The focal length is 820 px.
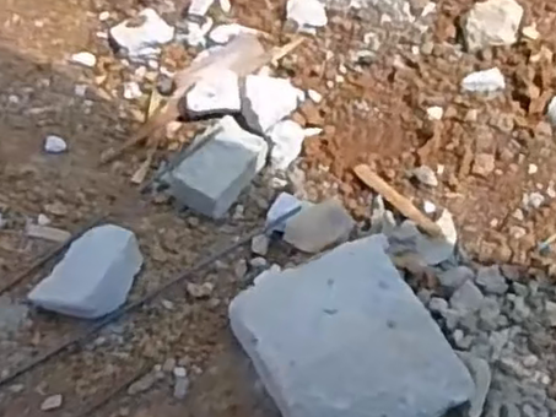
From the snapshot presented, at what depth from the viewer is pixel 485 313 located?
986 millimetres

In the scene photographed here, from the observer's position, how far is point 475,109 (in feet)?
3.865

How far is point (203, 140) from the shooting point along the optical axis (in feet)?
3.725

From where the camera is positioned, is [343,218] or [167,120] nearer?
[343,218]

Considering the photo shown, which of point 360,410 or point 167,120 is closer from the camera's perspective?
point 360,410

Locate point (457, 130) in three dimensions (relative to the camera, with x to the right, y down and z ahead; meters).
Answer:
(0.260, -0.113, 1.167)

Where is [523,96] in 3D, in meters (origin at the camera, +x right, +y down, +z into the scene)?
(0.361, -0.165, 1.174)

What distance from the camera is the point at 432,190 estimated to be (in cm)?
112.2

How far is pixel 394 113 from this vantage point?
3.988 feet

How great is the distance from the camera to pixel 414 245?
105.5cm

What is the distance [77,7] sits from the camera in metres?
1.396

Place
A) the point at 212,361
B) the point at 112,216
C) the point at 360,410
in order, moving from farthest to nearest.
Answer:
the point at 112,216 > the point at 212,361 > the point at 360,410

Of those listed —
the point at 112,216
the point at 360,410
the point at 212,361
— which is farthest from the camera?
the point at 112,216

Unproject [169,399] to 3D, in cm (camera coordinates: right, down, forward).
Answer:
(-12.1, 21.9, 95.3)

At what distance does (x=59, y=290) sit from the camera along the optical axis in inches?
38.97

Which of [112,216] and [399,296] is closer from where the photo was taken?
[399,296]

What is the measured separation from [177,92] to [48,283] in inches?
14.67

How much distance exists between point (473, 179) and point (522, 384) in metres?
0.311

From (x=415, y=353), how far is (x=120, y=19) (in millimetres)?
772

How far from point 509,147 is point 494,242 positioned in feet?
0.524

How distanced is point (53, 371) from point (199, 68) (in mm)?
515

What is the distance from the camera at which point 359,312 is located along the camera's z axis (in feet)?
3.072

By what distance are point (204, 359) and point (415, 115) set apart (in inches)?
18.85
